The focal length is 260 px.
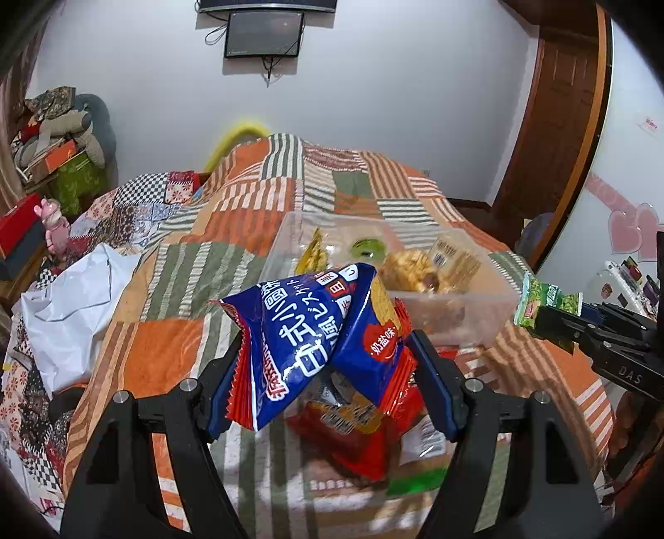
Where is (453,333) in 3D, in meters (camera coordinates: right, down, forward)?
(0.125, 0.069, 0.239)

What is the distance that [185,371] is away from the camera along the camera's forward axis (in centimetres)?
19.8

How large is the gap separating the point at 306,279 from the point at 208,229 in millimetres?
400

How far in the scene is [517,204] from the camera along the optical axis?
172.5 centimetres

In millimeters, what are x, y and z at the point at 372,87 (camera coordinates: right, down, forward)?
(239, -1089, 1245)

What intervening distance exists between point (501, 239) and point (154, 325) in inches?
86.05

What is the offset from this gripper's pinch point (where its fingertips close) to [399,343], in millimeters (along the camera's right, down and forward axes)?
(27, -3, -31)

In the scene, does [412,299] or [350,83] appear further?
[350,83]

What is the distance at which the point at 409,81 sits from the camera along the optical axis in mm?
1244

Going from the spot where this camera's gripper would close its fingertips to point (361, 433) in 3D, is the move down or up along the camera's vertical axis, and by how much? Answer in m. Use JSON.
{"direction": "down", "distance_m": 0.074}

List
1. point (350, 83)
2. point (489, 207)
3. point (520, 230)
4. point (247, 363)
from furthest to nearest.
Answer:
1. point (489, 207)
2. point (520, 230)
3. point (350, 83)
4. point (247, 363)

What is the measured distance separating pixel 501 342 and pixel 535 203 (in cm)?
200.3

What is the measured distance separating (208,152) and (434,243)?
1439 mm

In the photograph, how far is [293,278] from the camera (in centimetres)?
10.6

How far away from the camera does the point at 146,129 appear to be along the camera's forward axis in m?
1.023

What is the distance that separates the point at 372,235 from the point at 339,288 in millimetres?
253

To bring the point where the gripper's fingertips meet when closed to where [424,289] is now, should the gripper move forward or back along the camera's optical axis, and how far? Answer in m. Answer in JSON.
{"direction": "forward", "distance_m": 0.106}

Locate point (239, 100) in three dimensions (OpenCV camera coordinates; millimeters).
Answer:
(-521, -928, 1122)

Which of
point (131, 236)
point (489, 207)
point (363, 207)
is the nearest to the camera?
point (363, 207)

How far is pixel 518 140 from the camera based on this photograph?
5.116ft

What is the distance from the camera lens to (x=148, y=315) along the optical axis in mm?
248

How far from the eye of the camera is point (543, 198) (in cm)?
144.7

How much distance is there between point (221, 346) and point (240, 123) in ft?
4.598

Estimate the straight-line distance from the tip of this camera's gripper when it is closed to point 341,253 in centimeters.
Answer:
20.6

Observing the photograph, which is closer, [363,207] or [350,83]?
[363,207]

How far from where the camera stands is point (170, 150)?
3.849ft

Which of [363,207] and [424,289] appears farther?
[363,207]
